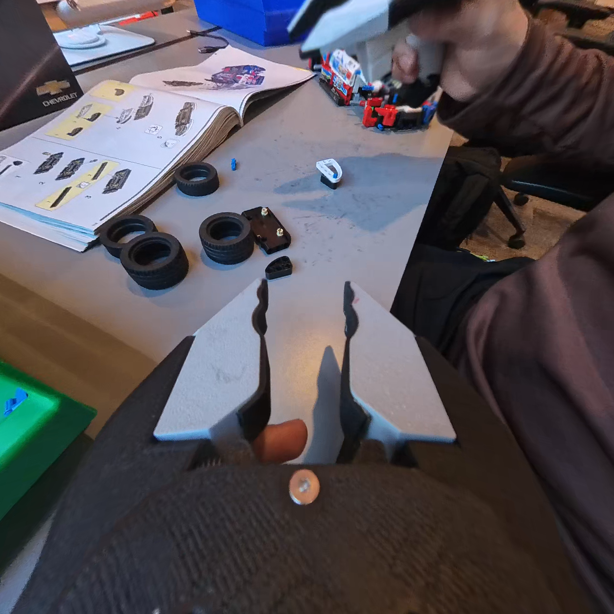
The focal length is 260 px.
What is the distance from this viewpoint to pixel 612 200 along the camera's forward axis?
209mm

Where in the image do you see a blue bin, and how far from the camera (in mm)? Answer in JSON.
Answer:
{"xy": [252, 19], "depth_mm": 535}

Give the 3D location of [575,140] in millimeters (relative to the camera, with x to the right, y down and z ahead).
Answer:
(276, -171, 265)

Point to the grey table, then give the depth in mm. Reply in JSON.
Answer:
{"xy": [332, 133], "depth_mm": 362}

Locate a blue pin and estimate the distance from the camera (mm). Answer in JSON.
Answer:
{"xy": [234, 163], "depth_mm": 296}

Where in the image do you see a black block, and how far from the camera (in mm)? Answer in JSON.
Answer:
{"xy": [329, 184], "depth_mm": 289}

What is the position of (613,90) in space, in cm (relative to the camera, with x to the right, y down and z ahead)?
(28.6, -20.2, 24.1)

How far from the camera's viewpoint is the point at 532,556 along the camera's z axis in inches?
1.76

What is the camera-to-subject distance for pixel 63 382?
16.2 cm

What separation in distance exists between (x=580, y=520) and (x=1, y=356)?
35.8 centimetres

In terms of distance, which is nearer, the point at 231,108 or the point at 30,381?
the point at 30,381

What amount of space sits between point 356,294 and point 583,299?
0.604 ft

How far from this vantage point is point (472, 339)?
0.23 metres

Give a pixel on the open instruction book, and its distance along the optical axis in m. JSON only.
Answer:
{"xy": [116, 149], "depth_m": 0.280}

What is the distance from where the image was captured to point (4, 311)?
0.606 feet

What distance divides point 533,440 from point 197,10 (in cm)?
102.4

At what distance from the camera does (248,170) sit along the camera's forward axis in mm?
300

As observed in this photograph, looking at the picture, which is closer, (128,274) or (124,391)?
(124,391)

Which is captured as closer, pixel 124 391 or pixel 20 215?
pixel 124 391

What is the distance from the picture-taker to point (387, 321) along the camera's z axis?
0.329 ft

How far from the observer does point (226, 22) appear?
59.1cm

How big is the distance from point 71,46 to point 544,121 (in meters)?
0.74
